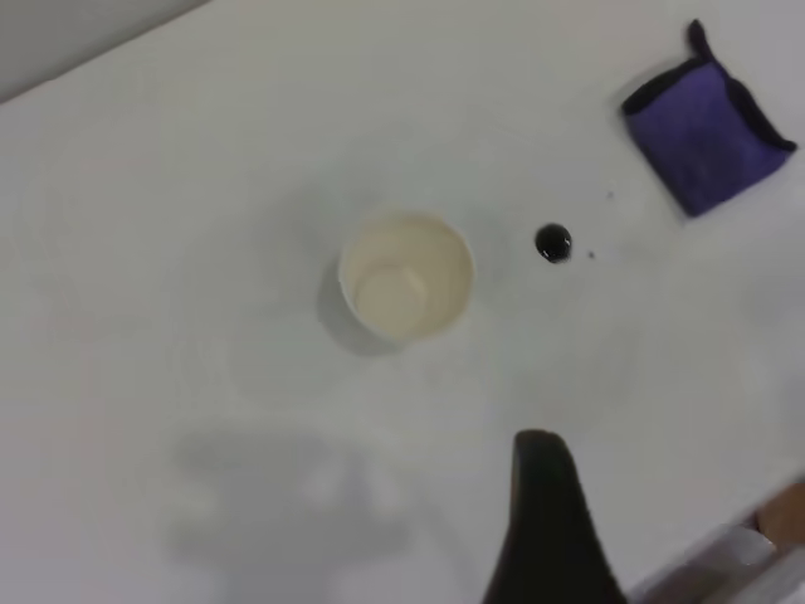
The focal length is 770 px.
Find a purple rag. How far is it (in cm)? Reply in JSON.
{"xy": [697, 125], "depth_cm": 66.4}
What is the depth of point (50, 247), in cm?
58.0
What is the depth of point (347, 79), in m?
0.634
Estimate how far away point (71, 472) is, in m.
0.555
